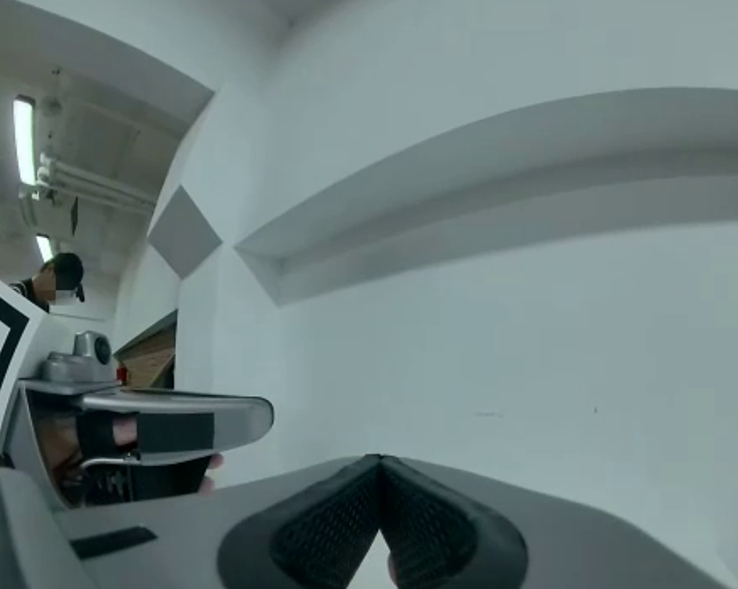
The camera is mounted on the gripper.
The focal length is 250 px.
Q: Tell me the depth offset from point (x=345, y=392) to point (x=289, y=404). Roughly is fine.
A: 10 cm farther.
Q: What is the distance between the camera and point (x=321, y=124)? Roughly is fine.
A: Roughly 58 cm from the viewpoint.
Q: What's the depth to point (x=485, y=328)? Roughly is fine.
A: The depth is 41 cm.
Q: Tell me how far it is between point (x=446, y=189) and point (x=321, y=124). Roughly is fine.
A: I get 35 cm.
